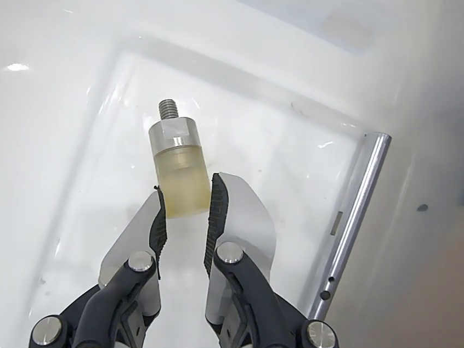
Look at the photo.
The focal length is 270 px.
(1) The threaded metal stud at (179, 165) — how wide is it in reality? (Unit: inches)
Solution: ~0.9in
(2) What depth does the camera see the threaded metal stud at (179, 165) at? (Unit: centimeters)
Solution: ~12.0cm
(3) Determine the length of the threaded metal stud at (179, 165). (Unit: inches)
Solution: ~2.3in
